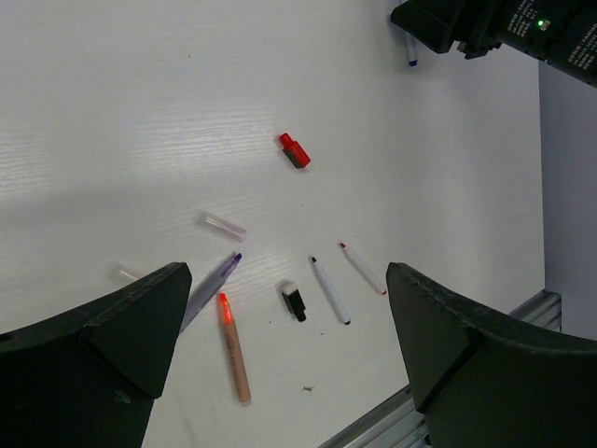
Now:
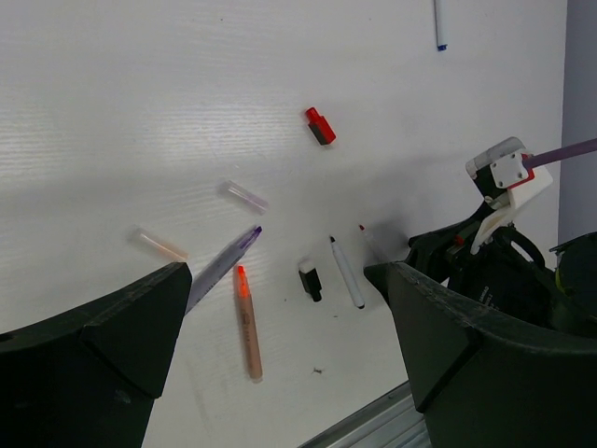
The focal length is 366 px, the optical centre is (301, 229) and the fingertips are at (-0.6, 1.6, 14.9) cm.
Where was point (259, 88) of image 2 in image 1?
[231, 118]
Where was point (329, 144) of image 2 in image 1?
[304, 167]
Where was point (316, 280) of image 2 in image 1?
[300, 301]
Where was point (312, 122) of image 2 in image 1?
[285, 148]
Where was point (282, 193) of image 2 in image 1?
[259, 219]
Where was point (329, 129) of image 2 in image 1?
[303, 153]
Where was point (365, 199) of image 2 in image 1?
[343, 218]
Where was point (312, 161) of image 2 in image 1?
[288, 184]
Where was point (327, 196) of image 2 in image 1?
[306, 218]
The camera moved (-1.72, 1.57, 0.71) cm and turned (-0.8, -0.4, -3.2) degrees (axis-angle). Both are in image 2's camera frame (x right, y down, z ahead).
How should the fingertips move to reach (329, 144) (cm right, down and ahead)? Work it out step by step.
In image 1: (304, 167)
Lens distortion: small
With the camera's turn undone = (304, 167) rotated by (0.8, 0.4, 3.2) degrees = (310, 162)
Parallax in x = 310 − 329 = -19 px
Pixels from centre = 310 − 301 = 9 px
Depth = (focal length × move right − pixels from centre × move ahead) ÷ parallax = (366 × (-1.72) − 9 × 0.71) ÷ (-19) = (-629.52 − 6.39) ÷ (-19) = -635.91 ÷ (-19) = 33.5 cm
Right of the camera = (x − centre x) × depth ÷ focal length = (329 − 301) × 33.5 ÷ 366 = 2.6 cm
Down from the camera = (y − centre y) × depth ÷ focal length = (144 − 229) × 33.5 ÷ 366 = -7.8 cm
Offset = (right, down, depth) − fingertips = (2.6, -7.8, 33.5) − (-0.6, 1.6, 14.9) = (3.2, -9.4, 18.6) cm
If I closed now, would that point be between the fingertips? no
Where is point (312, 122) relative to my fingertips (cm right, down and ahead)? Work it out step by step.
In image 1: (285, 148)
Lens distortion: small
With the camera's turn undone = (285, 148) rotated by (0.8, 0.4, 3.2) degrees = (292, 142)
Parallax in x = 292 − 312 = -20 px
Pixels from centre = 292 − 301 = -9 px
Depth = (focal length × move right − pixels from centre × move ahead) ÷ parallax = (366 × (-1.72) − (-9) × 0.71) ÷ (-20) = (-629.52 − (-6.39)) ÷ (-20) = -623.13 ÷ (-20) = 31.2 cm
Right of the camera = (x − centre x) × depth ÷ focal length = (312 − 301) × 31.2 ÷ 366 = 0.9 cm
Down from the camera = (y − centre y) × depth ÷ focal length = (122 − 229) × 31.2 ÷ 366 = -9.1 cm
Offset = (right, down, depth) − fingertips = (0.9, -9.1, 31.2) − (-0.6, 1.6, 14.9) = (1.5, -10.7, 16.3) cm
If I closed now, would that point be between the fingertips? no
